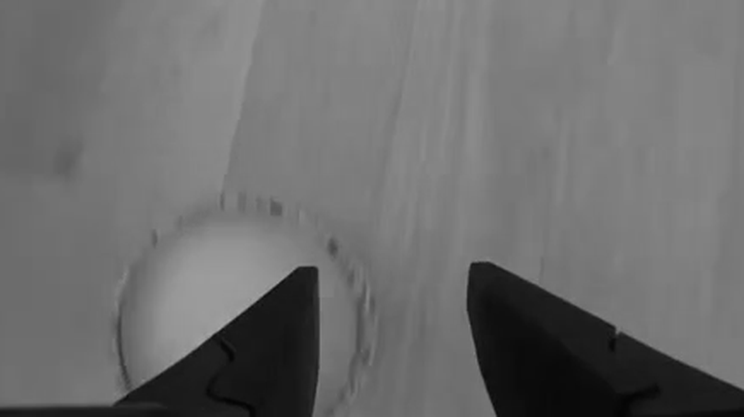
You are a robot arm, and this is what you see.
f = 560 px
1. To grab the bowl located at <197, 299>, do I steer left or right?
left
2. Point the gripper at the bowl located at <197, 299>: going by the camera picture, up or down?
down
